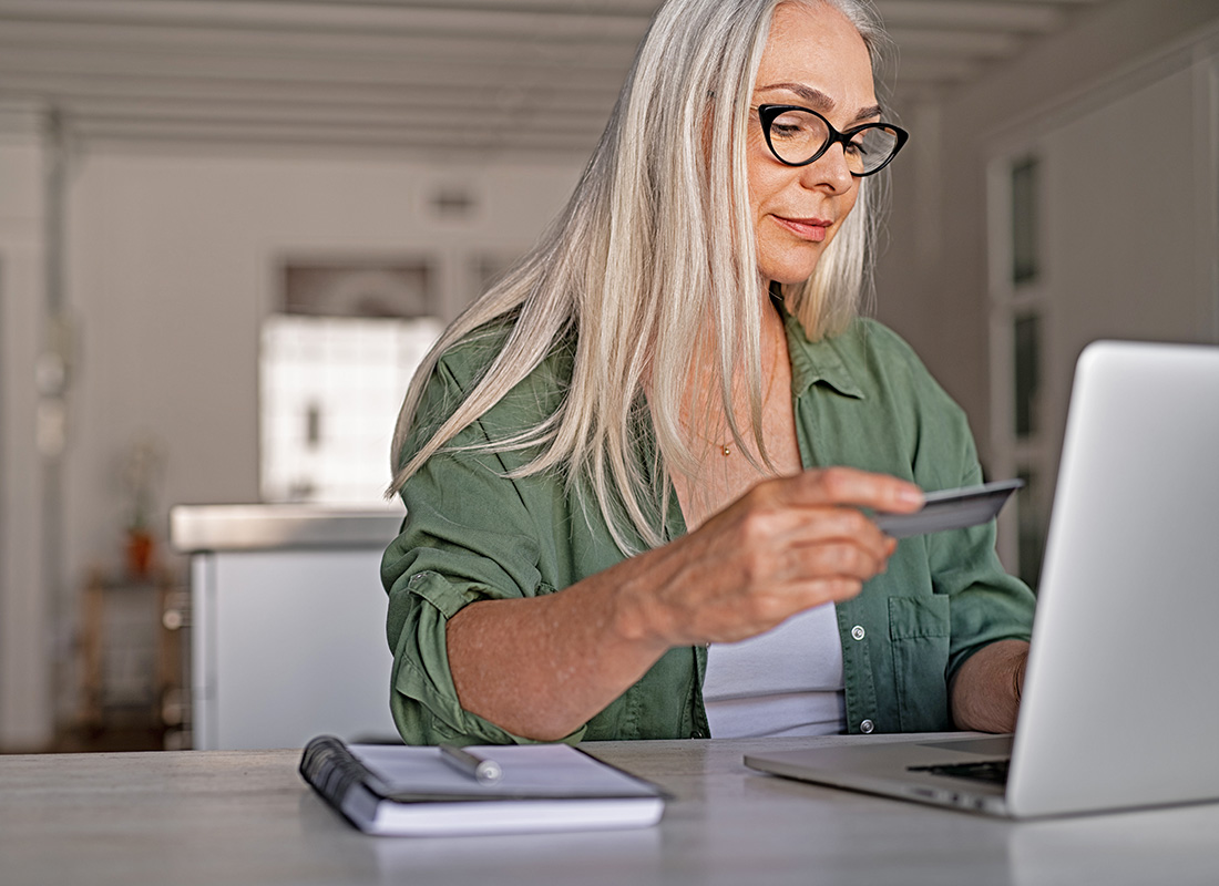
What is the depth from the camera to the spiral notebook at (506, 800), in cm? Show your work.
Edge pixels: (306, 781), (665, 795)
Real size parallel to the image plane ~ 21.6 cm
Size in the image = sqrt((665 - 306)**2 + (795 - 781)**2) = 359 px
Focal length ~ 1340 px
Depth = focal length * real size / size in the image = 1340 * 21.6 / 359 = 80.6 cm
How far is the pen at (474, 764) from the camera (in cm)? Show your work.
Edge pixels: (440, 754), (501, 777)
Real size parallel to the image plane ~ 4.2 cm
Size in the image = sqrt((501 - 440)**2 + (777 - 754)**2) = 65 px
Depth = focal length * real size / size in the image = 1340 * 4.2 / 65 = 86.6 cm
